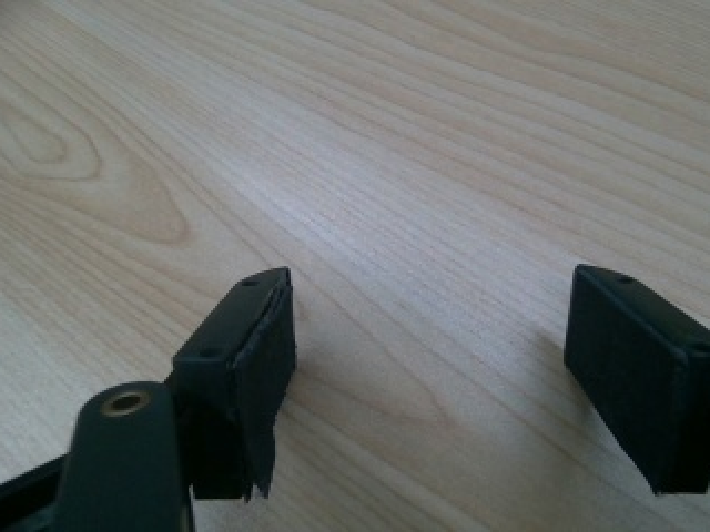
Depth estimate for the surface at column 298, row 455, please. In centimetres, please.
Approximately 10.5 cm.
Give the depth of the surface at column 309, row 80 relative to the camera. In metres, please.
Approximately 0.160 m.
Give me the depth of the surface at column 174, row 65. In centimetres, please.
Approximately 16.7 cm.
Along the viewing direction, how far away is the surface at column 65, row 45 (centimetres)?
Approximately 17.5 cm.
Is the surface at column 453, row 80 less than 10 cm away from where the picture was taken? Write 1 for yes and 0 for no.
0
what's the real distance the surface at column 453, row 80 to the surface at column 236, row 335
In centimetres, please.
Approximately 12.1 cm.
